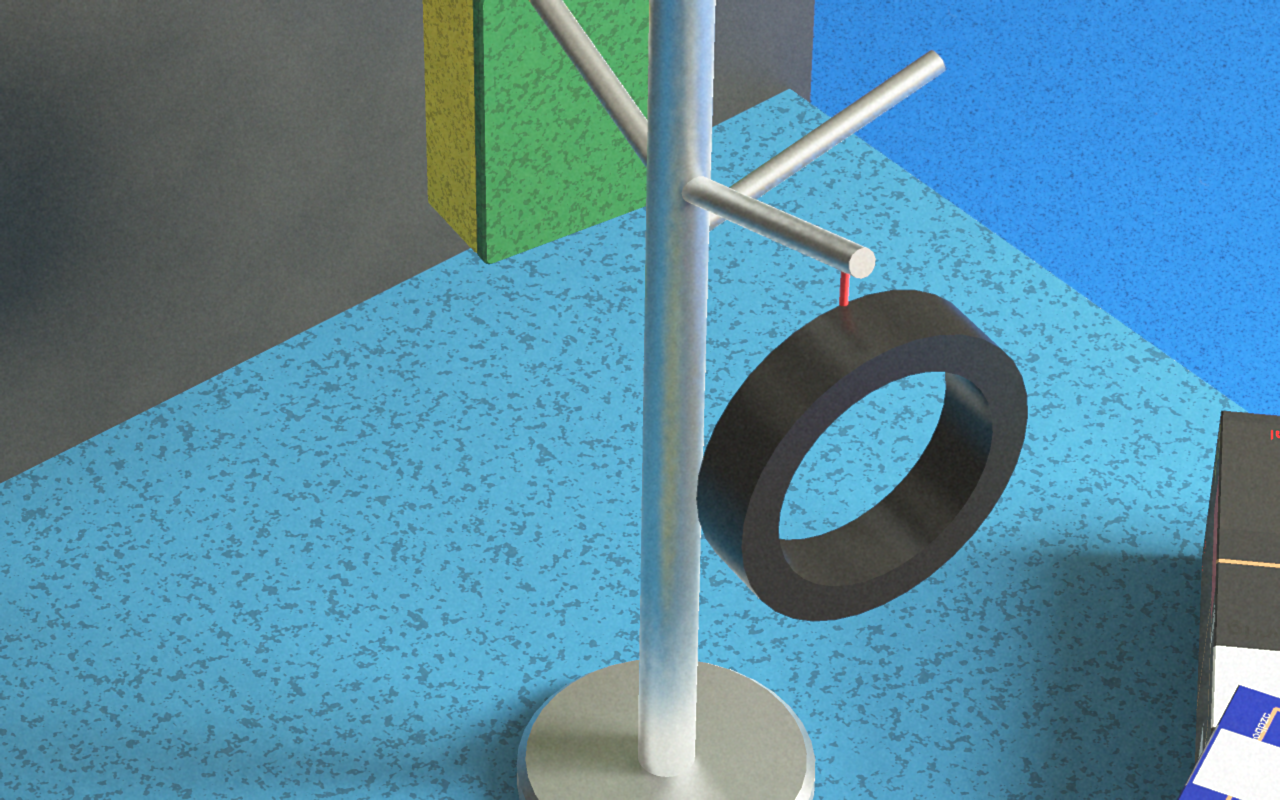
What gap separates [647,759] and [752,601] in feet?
0.353

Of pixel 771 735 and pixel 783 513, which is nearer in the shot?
pixel 771 735

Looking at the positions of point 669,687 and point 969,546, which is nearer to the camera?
point 669,687

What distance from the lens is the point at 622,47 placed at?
4.686 ft

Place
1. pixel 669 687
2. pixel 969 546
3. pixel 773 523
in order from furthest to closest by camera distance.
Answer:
pixel 969 546
pixel 669 687
pixel 773 523

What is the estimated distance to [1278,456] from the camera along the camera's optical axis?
1510mm

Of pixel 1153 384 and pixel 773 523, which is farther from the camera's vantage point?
pixel 1153 384

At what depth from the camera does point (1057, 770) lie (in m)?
1.492

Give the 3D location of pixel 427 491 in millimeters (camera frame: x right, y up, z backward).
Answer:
(-78, -34, -1597)

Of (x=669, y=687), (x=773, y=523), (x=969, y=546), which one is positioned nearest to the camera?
(x=773, y=523)

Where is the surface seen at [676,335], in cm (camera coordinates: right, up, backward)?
(1.1, 2.0, -134.2)

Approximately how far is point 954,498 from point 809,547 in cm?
4.6

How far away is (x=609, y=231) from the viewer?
1715mm

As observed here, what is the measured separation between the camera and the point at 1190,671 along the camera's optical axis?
5.019 feet

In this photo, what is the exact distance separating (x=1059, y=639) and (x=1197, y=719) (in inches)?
2.51

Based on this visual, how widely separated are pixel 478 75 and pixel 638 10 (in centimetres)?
6.0

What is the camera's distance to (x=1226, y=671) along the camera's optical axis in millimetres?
1428

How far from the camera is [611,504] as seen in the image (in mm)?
1593

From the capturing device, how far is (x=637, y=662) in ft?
4.955

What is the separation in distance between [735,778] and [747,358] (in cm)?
23.7

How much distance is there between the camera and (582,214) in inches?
57.63

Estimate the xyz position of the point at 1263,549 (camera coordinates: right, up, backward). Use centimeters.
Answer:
(21.1, -5.1, -147.3)

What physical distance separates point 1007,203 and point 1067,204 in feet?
0.125
